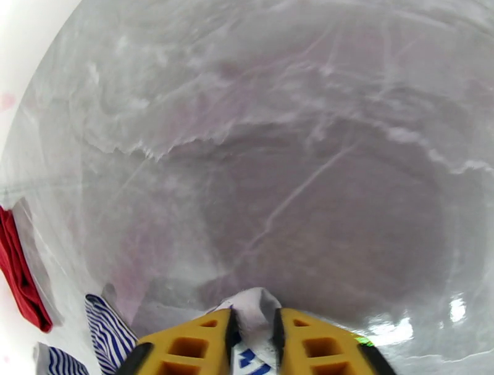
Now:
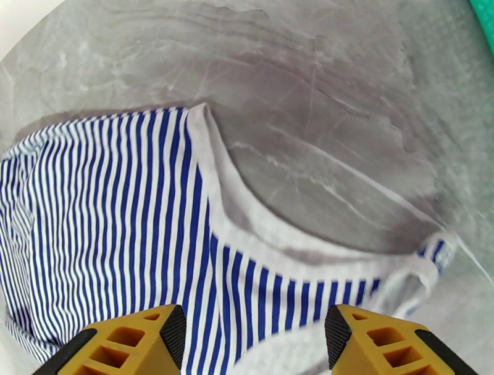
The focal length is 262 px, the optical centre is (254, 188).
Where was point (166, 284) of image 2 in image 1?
out of view
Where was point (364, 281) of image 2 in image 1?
out of view
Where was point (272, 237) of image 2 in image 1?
out of view
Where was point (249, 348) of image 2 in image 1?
out of view
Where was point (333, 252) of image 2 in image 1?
out of view
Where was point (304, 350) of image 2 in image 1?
out of view
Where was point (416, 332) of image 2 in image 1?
on the gripper
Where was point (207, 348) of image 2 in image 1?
out of view
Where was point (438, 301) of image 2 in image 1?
out of view
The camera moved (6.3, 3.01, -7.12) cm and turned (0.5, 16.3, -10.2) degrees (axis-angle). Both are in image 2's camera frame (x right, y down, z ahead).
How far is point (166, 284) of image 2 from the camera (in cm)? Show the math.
Match in image 1: out of view, so can't triangulate
Depth ~ 17.0 cm
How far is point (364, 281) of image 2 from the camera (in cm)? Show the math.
Match in image 1: out of view, so can't triangulate
Depth ~ 15.1 cm
